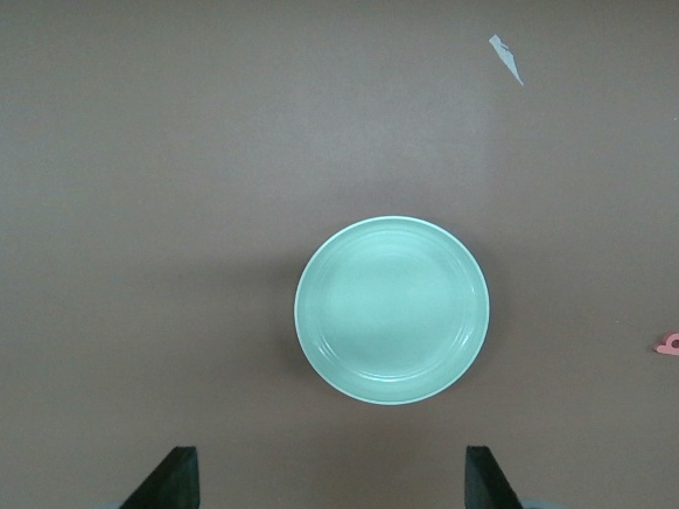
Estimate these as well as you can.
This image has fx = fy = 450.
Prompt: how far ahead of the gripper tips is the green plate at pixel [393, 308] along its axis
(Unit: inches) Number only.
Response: 12.4

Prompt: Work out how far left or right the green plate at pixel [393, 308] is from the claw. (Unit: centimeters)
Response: right: 4.3

